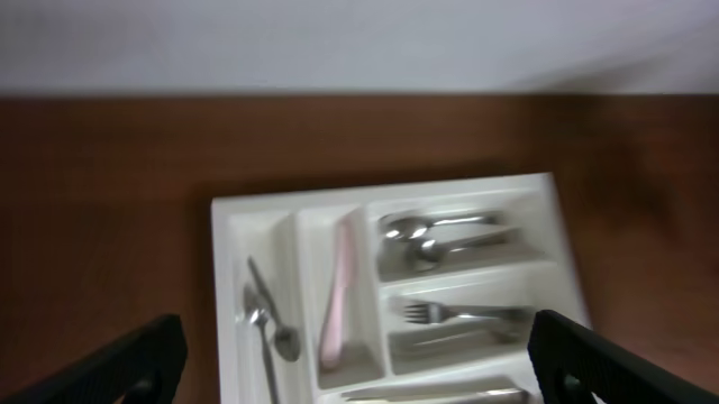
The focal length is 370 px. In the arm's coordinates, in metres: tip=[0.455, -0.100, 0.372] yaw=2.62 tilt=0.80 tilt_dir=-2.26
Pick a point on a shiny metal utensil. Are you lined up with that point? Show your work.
Shiny metal utensil: at (288, 348)
Spot straight below the gripper: (304, 327)
Offset right in the image ~ -0.016 m
Offset up in the image ~ -0.024 m
Image right, in the arm's axes = (cos(yaw), sin(yaw)) = (cos(2.62), sin(2.62)) = (-0.867, 0.498)
Image up, in the arm's axes = (-sin(yaw), cos(yaw)) = (-0.498, -0.867)
Move = offset right * image right + offset up * image up = -0.016 * (-0.867, 0.498) + (-0.024) * (-0.498, -0.867) = (0.026, 0.013) m
Target = tip + move = (0.455, -0.100) + (0.026, 0.013) = (0.481, -0.087) m
Length of the move = sqrt(0.026**2 + 0.013**2) = 0.029 m
Lined up (within 0.02 m)? 0.029 >= 0.02, so no
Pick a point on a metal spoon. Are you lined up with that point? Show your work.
Metal spoon: at (406, 229)
Spot straight below the gripper: (304, 327)
Offset right in the image ~ 0.133 m
Offset up in the image ~ 0.130 m
Image right, in the arm's axes = (cos(yaw), sin(yaw)) = (cos(2.62), sin(2.62)) = (-0.867, 0.498)
Image up, in the arm's axes = (-sin(yaw), cos(yaw)) = (-0.498, -0.867)
Move = offset right * image right + offset up * image up = 0.133 * (-0.867, 0.498) + 0.130 * (-0.498, -0.867) = (-0.180, -0.046) m
Target = tip + move = (0.455, -0.100) + (-0.180, -0.046) = (0.275, -0.146) m
Length of the move = sqrt((-0.180)**2 + (-0.046)**2) = 0.186 m
Lined up (within 0.02 m)? 0.186 >= 0.02, so no
